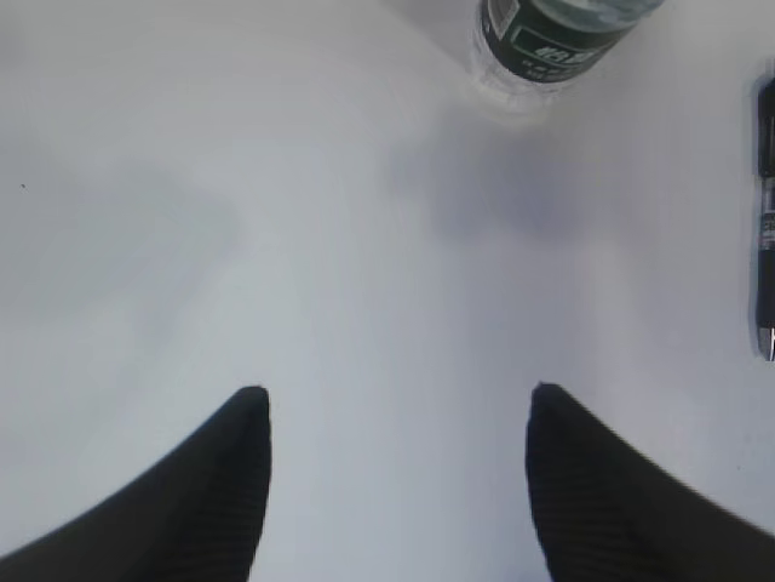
[request] What distance along the pointing axis separates the jaws from the pen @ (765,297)?
[reply] ~15.8 cm
[request] In the tool frame, what is the left/right and up/down move toward the bottle?
[reply] 5.1 cm right, 7.1 cm up
[request] Gripper needs to go left or right to reach the pen?
[reply] Right
[request] Along the approach axis only, how far from the fingertips to the bottle?
[reply] ~13.5 cm
